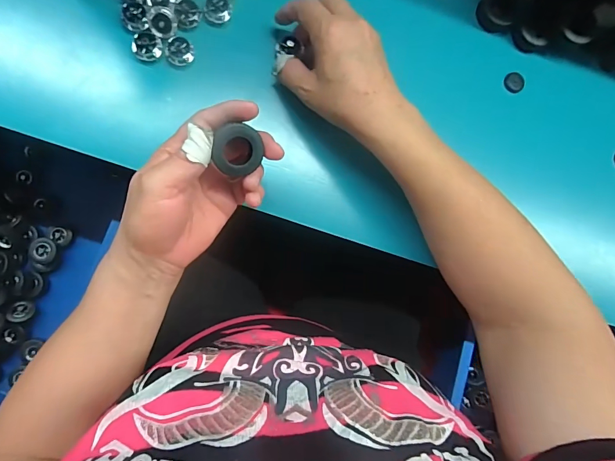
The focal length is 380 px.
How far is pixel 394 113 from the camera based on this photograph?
0.297 meters

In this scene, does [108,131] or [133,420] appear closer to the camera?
[133,420]

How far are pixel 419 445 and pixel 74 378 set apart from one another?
0.789 feet

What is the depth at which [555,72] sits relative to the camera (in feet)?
1.403

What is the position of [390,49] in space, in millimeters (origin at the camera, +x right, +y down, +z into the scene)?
(93, -206, 434)

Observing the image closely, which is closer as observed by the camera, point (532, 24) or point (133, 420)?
point (133, 420)

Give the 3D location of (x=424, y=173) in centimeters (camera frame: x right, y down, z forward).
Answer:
(8.9, -4.4, 29.5)

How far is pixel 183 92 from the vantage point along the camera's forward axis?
339 mm

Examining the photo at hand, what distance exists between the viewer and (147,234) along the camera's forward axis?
255 mm

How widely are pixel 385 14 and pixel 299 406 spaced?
0.403 m

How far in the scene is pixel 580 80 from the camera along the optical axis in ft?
1.422

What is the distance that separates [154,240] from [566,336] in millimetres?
285

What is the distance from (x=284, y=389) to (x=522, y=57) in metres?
0.416

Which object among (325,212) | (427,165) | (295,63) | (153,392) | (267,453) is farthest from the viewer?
(325,212)

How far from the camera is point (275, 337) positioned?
0.361 m

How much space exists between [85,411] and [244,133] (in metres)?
0.228

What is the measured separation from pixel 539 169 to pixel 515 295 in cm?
22.0

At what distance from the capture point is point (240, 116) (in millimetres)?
256

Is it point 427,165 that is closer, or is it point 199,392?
point 199,392

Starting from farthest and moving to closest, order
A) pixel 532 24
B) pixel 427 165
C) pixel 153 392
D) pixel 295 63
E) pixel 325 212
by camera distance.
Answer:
pixel 532 24, pixel 325 212, pixel 295 63, pixel 427 165, pixel 153 392

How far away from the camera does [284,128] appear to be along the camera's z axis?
36.0 centimetres

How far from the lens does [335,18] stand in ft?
0.976

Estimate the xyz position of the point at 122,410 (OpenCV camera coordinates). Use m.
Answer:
(-0.118, 0.115, 0.235)
